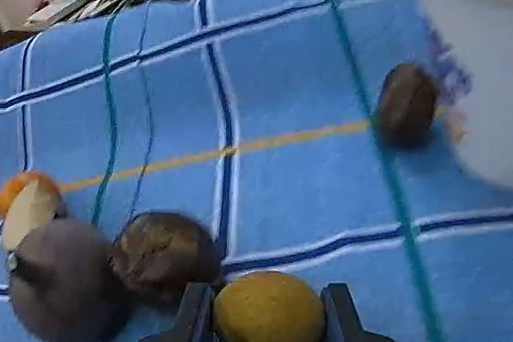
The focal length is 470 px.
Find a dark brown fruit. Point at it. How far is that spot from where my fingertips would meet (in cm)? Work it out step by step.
Where the fingertips would meet: at (266, 306), depth ≈ 12.9 cm
Dark brown fruit: at (407, 98), depth ≈ 19.8 cm
Ahead = object depth - fingertip depth = 19.8 - 12.9 = 6.9 cm
Right of the fingertips ≈ 6.3 cm
Down from the fingertips ≈ -7.2 cm
Straight-line distance = √(ahead² + right² + down²) = √(6.9² + 6.3² + (-7.2)²) = 11.8 cm
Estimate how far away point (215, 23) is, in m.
0.275
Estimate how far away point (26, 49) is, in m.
0.327
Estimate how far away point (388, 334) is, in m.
0.145
